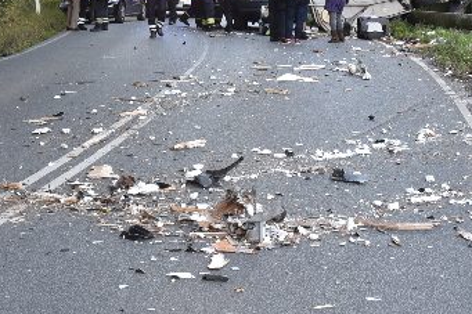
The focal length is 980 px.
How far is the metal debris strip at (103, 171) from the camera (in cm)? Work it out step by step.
Edges: (87, 176), (118, 175)
Actual size ≈ 27.5 cm
Apparent size = √((118 − 87)² + (176 − 175)²) = 31 px
Distance from the camera = focal length × actual size ÷ apparent size = 980 × 27.5 ÷ 31 = 869.4 cm
